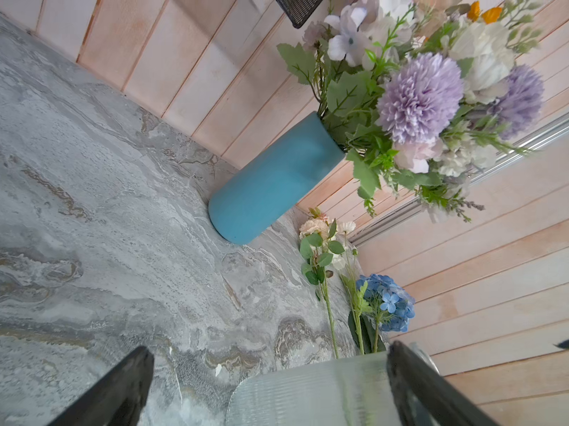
Guess how far point (x=189, y=339) is from the lens. 25.8 centimeters
Guess how far point (x=116, y=230) is from the lens. 25.6 centimeters
Guess how far point (x=202, y=351) is from the lens. 26.2 centimeters
Guess how far point (x=329, y=102) is from the lens. 28.1 centimeters
Guess how far point (x=473, y=364) is from the lens. 65.6 centimeters
Guess how far point (x=24, y=293) is from the lens. 17.5 centimeters
please estimate depth for point (x=253, y=70) 44.0 centimeters
Between point (x=253, y=70) and point (x=24, y=293), what's the distance? 43.0 centimeters
